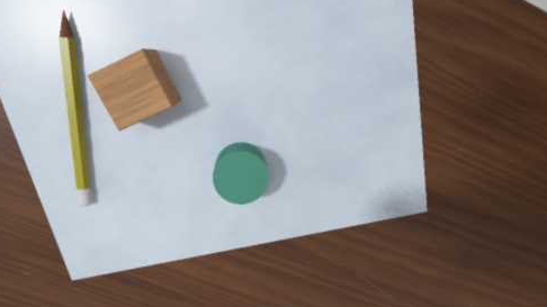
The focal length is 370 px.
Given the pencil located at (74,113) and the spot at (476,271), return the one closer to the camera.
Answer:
pencil located at (74,113)
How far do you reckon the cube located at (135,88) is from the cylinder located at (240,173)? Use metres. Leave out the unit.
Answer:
0.089
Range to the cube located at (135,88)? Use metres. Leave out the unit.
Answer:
0.228
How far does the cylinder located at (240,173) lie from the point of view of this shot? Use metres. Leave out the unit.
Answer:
0.259
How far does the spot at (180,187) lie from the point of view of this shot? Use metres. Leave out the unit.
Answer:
0.287
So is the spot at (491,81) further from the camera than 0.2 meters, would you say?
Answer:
yes
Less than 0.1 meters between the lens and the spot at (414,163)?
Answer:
no
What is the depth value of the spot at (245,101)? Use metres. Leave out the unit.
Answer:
0.274
